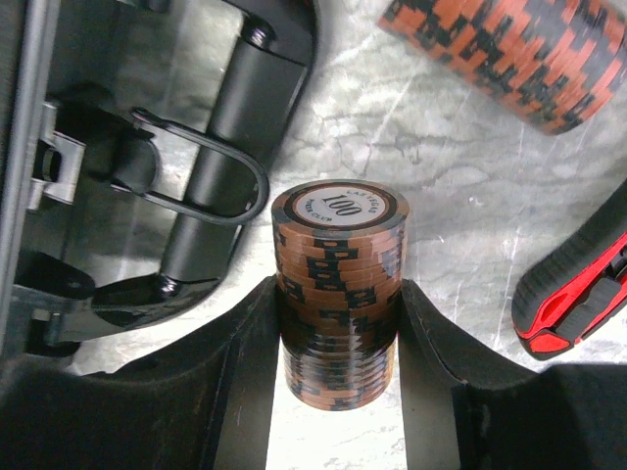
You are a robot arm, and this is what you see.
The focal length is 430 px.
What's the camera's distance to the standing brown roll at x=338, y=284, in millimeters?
Roughly 114 millimeters.
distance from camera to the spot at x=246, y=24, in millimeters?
The camera is 122 millimeters from the spot at x=246, y=24.
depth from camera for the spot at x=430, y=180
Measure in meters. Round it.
Close to 0.16 meters.
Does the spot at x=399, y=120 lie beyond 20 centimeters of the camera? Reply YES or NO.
NO
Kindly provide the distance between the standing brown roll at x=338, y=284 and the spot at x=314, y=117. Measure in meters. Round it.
~0.07 meters
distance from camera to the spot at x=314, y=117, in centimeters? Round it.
Around 16 centimeters.
